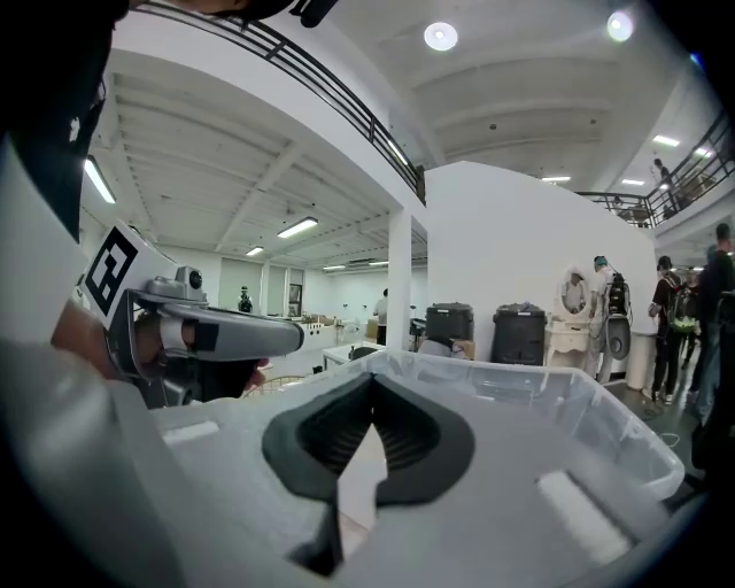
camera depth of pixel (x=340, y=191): 230 centimeters
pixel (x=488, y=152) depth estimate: 428 centimeters
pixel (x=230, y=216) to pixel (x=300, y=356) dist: 333 centimeters
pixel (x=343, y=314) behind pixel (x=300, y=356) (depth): 268 centimeters
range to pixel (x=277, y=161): 145 centimeters
